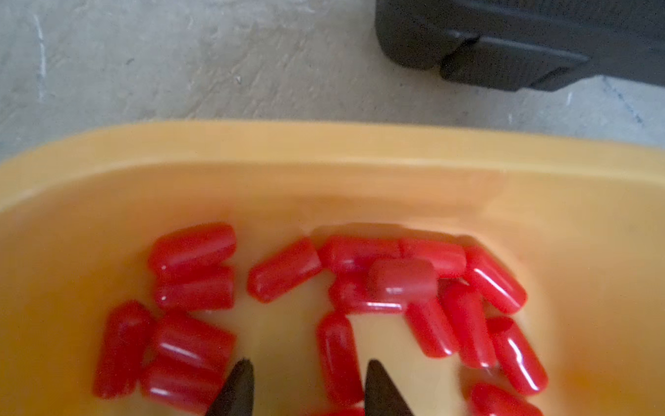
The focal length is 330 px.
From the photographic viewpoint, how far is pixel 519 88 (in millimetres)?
113

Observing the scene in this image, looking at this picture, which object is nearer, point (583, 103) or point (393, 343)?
point (393, 343)

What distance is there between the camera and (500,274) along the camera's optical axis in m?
0.11

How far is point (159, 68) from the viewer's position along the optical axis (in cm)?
10.5

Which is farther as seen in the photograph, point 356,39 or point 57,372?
point 356,39

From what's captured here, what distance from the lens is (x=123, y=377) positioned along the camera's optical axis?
0.286 ft

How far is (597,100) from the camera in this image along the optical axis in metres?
0.13

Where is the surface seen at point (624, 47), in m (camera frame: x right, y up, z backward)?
(0.076, 0.039, -0.090)

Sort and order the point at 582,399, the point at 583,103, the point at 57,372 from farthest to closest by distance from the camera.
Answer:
the point at 583,103 > the point at 582,399 > the point at 57,372

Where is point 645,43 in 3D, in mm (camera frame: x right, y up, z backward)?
(80, 40, -89)

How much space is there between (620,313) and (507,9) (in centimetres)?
7.3

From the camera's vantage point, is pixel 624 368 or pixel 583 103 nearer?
pixel 624 368

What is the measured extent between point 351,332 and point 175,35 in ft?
0.35

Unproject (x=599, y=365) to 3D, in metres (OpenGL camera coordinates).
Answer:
(0.070, -0.039, -0.093)

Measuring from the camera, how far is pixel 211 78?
10.7cm

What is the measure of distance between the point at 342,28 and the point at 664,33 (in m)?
0.09

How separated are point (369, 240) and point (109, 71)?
0.321 feet

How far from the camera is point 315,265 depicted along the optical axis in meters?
0.10

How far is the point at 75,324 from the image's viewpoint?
8.0 centimetres

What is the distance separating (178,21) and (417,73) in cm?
8.5

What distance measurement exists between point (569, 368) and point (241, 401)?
93 mm

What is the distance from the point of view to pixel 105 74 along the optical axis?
10.1cm

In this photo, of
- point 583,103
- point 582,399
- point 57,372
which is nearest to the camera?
point 57,372
